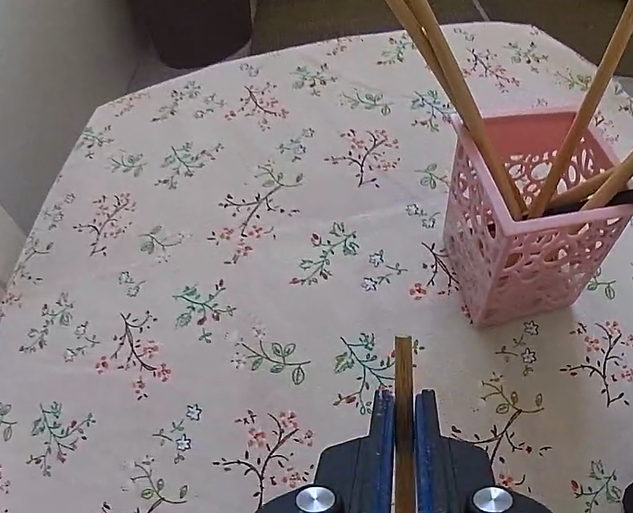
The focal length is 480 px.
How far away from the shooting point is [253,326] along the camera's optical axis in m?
0.283

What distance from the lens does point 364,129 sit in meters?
0.361

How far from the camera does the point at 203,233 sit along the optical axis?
326 millimetres

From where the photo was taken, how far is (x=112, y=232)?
13.32 inches

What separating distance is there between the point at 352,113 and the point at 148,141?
0.171 m

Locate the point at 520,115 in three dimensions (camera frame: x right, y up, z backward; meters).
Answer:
(0.101, 0.074, -0.224)

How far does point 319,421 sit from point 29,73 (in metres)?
0.605

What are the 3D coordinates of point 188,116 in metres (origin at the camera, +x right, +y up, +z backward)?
(-0.112, 0.119, -0.392)

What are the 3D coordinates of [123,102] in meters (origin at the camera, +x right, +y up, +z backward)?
(-0.189, 0.147, -0.422)

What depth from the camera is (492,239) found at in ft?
0.678

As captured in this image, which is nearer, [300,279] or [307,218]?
[300,279]

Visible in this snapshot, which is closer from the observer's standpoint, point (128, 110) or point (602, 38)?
point (128, 110)

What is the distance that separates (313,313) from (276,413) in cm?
6.3

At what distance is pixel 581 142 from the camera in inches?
8.78

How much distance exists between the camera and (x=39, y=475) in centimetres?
24.1

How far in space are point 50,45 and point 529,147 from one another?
677mm

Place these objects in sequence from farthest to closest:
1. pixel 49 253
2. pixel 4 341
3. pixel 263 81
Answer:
pixel 263 81, pixel 49 253, pixel 4 341

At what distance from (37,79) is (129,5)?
1.220 ft

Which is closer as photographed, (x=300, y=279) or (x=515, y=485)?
(x=515, y=485)

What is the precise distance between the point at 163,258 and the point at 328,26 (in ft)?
2.579

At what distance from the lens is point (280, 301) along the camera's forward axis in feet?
0.954

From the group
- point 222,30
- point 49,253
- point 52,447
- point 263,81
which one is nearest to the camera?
point 52,447

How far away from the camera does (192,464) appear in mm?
241
